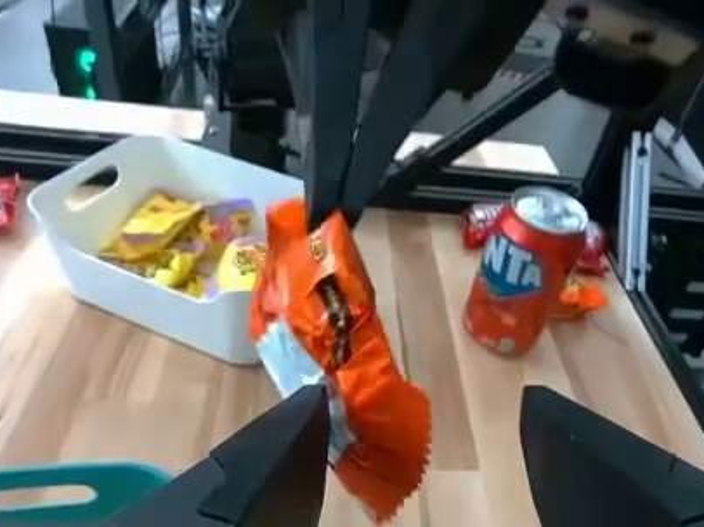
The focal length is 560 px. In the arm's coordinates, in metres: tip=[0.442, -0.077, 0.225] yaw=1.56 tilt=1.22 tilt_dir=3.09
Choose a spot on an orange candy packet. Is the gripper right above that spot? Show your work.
Orange candy packet: at (333, 338)
Spot straight below the gripper: (430, 420)
Offset right in the image: about -0.020 m
Offset up in the image: about 0.008 m
Image right, in the arm's axes = (cos(yaw), sin(yaw)) = (cos(1.56), sin(1.56)) = (0.011, 1.000)
Image up, in the arm's axes = (-sin(yaw), cos(yaw)) = (-1.000, 0.011)
Move = offset right * image right + offset up * image up = -0.020 * (0.011, 1.000) + 0.008 * (-1.000, 0.011) = (-0.008, -0.020) m
Target = tip + move = (0.442, -0.077) + (-0.008, -0.020) = (0.434, -0.097) m
Length of the move = sqrt((-0.008)^2 + (-0.020)^2) = 0.022 m
Lined up (within 0.02 m)? 0.022 >= 0.02, so no
